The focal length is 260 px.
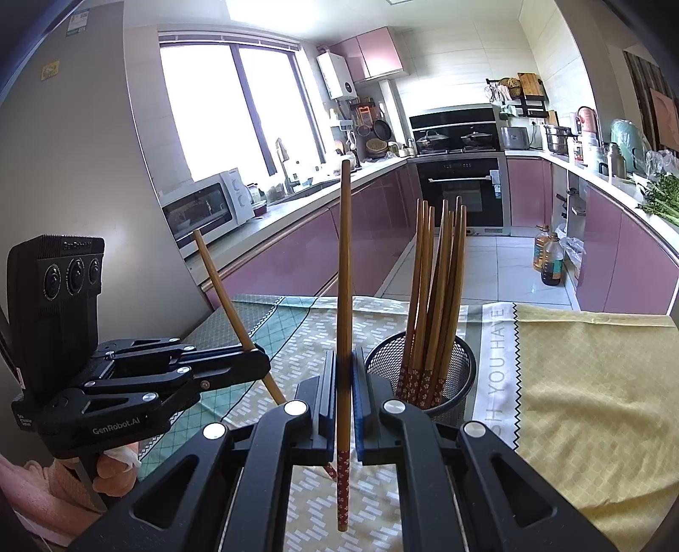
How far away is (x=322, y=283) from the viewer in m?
1.178

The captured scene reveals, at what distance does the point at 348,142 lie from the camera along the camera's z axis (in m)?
2.168

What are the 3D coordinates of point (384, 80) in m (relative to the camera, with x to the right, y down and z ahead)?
(0.460, -2.272, 2.055)

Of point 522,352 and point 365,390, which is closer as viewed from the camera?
point 365,390

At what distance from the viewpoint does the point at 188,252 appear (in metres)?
0.826

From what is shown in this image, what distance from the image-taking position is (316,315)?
45.9 cm

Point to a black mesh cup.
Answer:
(461, 370)

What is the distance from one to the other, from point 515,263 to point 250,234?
1.841 metres

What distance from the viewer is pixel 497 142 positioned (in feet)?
5.816

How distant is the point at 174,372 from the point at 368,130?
2927mm

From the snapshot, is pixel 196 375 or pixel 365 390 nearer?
pixel 365 390

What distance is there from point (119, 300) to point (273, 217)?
27.32 inches

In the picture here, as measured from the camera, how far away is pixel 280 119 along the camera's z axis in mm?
1758

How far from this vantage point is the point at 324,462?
0.067 m

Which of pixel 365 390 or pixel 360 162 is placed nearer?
pixel 365 390

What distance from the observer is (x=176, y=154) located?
984mm

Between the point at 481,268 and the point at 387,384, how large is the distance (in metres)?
1.952

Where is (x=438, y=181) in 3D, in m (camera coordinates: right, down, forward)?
(0.870, -1.012, 2.067)
